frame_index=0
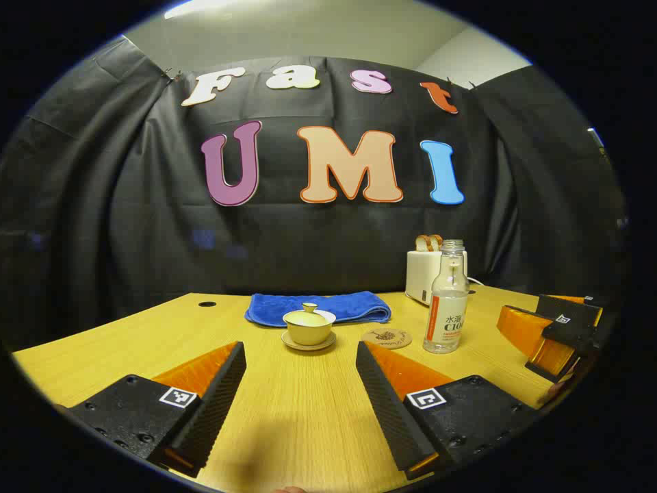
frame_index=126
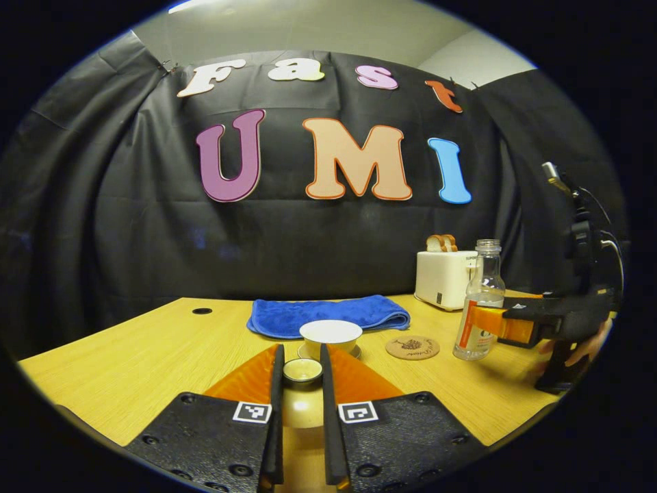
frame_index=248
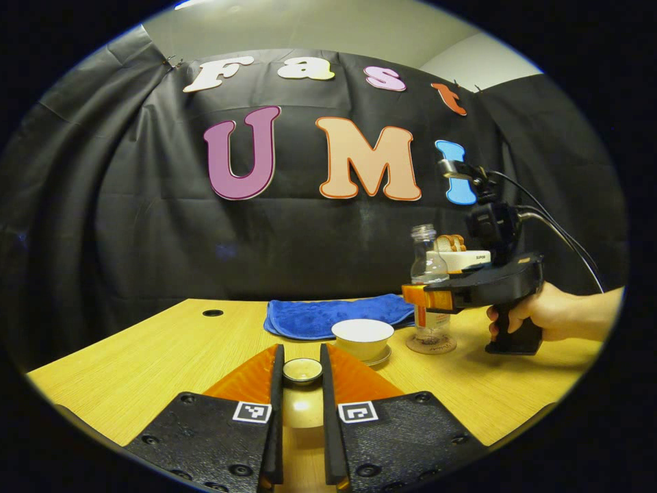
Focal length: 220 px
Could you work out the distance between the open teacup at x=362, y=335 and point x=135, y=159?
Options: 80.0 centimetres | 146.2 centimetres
80.0 centimetres

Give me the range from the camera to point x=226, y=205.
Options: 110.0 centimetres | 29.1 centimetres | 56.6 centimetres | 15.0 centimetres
56.6 centimetres

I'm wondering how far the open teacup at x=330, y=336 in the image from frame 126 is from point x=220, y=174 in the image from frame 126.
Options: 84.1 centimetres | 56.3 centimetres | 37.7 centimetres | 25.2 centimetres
56.3 centimetres

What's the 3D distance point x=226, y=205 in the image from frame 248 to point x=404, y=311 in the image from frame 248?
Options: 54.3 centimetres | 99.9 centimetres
54.3 centimetres

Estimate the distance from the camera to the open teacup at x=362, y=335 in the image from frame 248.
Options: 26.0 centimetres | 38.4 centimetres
26.0 centimetres

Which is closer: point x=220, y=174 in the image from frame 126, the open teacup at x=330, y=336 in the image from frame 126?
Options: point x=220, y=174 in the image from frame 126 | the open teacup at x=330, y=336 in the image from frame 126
the open teacup at x=330, y=336 in the image from frame 126

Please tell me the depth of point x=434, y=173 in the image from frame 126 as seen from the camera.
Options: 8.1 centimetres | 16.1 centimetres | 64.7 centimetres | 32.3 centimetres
64.7 centimetres

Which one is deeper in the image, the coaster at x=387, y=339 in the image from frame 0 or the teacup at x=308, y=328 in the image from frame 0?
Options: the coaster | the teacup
the coaster

